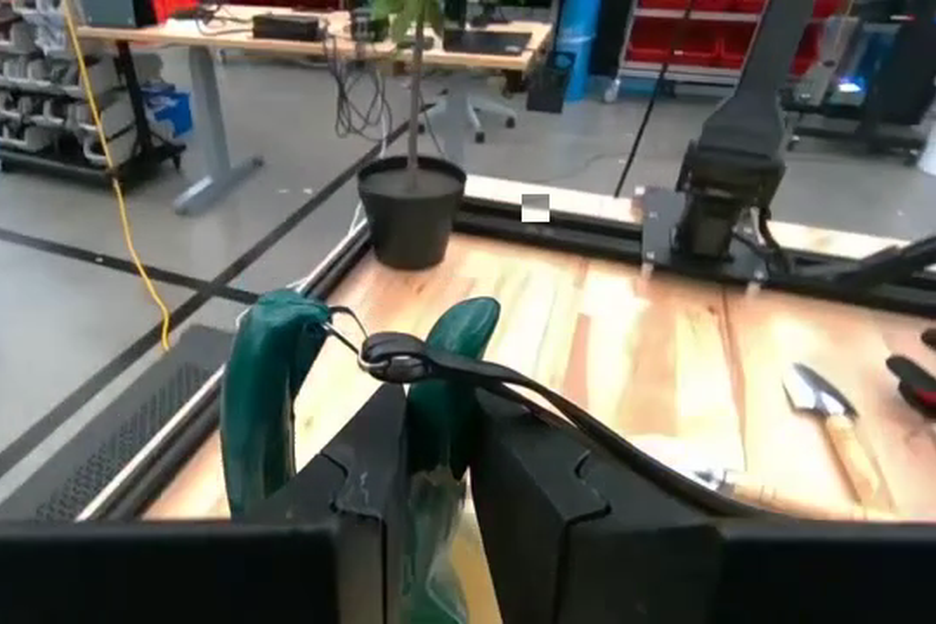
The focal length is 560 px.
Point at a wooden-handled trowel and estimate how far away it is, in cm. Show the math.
Position in the image: (817, 397)
Opposite edges: (793, 364), (892, 504)
Span in pixels = √((892 - 793)² + (504 - 364)²) = 171 px
Actual span ≈ 14.0 cm
Distance = focal length · actual span / span in pixels = 560 · 14.0 / 171 = 45.8 cm
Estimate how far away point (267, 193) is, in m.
2.81
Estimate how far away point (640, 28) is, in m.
3.93
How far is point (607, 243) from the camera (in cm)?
65.7
